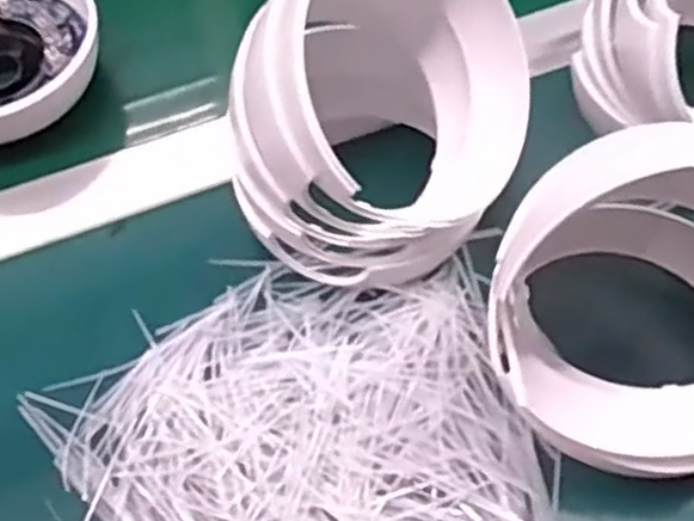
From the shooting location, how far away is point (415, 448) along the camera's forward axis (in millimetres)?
341

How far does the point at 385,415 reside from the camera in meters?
0.347

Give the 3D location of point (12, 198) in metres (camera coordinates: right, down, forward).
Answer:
(-0.171, -0.031, 0.419)

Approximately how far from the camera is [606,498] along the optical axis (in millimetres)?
339

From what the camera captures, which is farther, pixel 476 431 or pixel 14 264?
pixel 14 264

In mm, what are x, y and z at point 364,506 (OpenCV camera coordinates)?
(6, 96, 328)

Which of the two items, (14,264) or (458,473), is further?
(14,264)

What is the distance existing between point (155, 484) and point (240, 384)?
5.3 centimetres

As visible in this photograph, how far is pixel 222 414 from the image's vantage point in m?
0.345

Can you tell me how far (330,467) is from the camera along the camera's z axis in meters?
0.335

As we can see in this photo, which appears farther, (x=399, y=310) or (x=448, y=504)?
(x=399, y=310)

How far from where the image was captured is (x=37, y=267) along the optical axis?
1.280ft

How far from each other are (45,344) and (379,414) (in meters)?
0.168

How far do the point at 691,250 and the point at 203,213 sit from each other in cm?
22.4

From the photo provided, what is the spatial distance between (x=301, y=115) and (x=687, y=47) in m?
0.271

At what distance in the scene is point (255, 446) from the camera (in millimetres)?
337

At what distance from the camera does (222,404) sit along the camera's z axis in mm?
347

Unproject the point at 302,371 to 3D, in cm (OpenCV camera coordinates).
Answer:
(-1.9, 4.7, 35.6)

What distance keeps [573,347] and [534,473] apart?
87mm

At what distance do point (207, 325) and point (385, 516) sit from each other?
0.369 feet

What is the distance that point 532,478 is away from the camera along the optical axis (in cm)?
34.0
